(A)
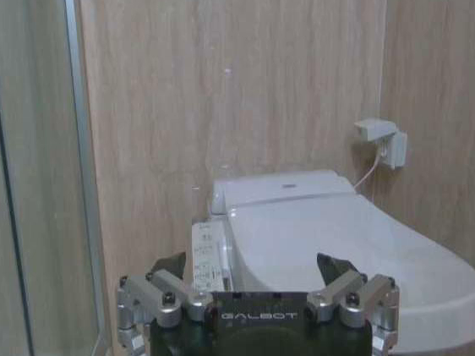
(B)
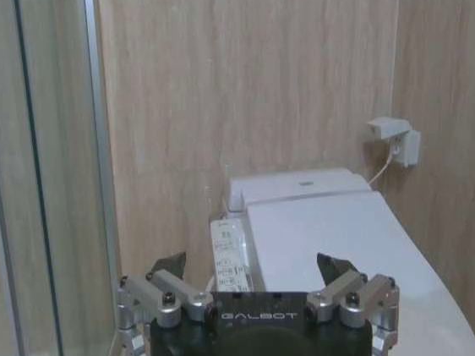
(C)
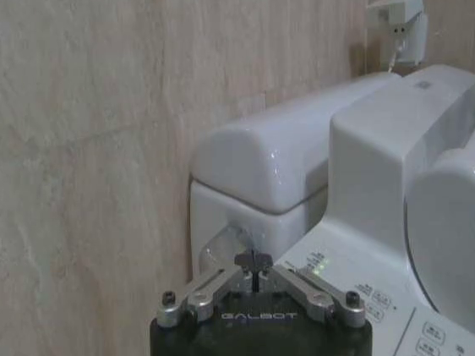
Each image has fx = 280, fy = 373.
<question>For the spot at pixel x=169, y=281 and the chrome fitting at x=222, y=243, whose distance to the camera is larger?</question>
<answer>the spot at pixel x=169, y=281</answer>
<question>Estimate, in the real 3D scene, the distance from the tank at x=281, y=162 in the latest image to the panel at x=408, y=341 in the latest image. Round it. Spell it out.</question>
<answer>six inches</answer>
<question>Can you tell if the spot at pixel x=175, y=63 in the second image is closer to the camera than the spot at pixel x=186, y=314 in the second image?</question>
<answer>nope</answer>
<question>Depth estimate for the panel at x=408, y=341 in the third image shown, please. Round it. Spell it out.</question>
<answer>seven inches</answer>
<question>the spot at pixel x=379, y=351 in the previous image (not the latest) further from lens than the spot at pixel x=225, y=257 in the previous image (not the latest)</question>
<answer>nope</answer>
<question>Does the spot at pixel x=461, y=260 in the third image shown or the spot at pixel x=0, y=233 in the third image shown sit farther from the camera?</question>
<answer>the spot at pixel x=0, y=233 in the third image shown</answer>
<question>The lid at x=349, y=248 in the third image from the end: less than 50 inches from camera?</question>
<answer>yep</answer>
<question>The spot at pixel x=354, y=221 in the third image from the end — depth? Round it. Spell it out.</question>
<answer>twenty-five inches</answer>
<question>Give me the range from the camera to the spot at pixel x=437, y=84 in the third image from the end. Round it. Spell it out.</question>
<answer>thirty-three inches</answer>
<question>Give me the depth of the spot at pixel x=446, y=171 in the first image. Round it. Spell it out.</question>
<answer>thirty-two inches</answer>
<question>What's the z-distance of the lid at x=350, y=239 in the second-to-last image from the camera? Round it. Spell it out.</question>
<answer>twenty-five inches</answer>
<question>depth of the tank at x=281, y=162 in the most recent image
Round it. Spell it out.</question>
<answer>eleven inches</answer>
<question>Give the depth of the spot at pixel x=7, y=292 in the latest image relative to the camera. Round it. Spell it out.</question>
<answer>eleven inches</answer>
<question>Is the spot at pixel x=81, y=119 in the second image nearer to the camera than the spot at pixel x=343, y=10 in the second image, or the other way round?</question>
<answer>the spot at pixel x=81, y=119 in the second image</answer>
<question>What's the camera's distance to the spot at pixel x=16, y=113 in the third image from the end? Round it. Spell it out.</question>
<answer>twenty-two inches</answer>
